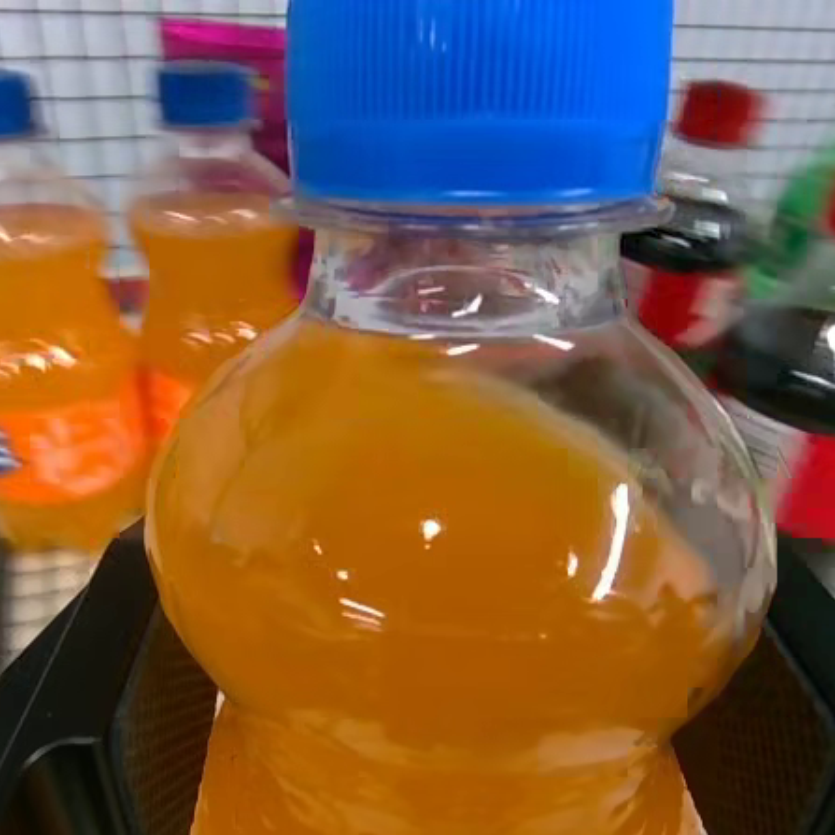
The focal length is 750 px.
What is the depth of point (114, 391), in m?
0.26
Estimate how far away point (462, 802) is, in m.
0.07
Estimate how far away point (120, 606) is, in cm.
6.9
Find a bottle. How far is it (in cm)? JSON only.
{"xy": [382, 542], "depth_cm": 5.9}
